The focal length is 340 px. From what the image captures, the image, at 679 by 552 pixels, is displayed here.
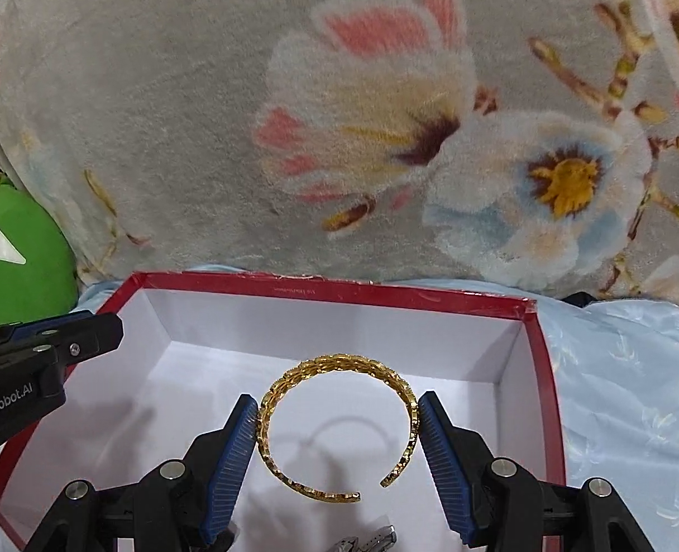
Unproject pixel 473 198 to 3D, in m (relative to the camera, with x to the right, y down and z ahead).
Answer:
(0.113, -0.068, 0.275)

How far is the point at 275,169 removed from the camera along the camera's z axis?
289mm

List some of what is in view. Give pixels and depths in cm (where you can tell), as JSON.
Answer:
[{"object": "red box", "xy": [541, 365], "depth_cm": 16.5}, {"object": "gold bangle", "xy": [336, 431]}]

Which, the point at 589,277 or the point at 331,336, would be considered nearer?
the point at 331,336

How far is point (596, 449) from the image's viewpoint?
0.19 meters

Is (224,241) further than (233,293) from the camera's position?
Yes

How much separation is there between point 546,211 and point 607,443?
0.667ft

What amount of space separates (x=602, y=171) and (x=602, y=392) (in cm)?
18.4

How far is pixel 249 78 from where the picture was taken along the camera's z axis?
231 millimetres

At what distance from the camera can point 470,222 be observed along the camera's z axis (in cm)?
29.4

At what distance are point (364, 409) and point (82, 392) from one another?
23.0 cm

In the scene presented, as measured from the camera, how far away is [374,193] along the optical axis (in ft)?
0.96

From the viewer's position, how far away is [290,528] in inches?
6.92

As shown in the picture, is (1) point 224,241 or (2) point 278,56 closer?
(2) point 278,56

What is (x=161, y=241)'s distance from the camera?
0.37 meters

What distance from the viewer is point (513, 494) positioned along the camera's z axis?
0.06 m

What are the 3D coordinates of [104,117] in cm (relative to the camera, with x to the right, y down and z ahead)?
(-23.2, -16.8, 26.2)

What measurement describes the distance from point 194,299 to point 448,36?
28.0 cm
